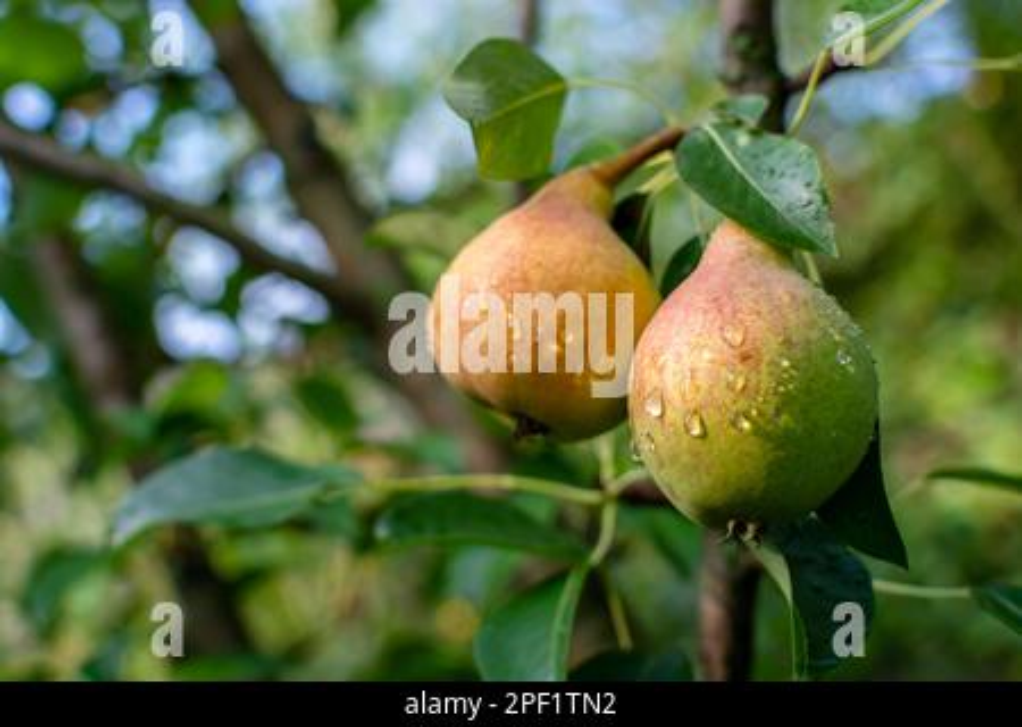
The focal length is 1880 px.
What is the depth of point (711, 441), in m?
0.46
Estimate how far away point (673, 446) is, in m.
0.46
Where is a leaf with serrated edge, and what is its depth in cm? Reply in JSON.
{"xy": [759, 182], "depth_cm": 49.1}
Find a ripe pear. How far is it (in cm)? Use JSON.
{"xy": [750, 389], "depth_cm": 45.4}
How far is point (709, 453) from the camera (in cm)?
45.8
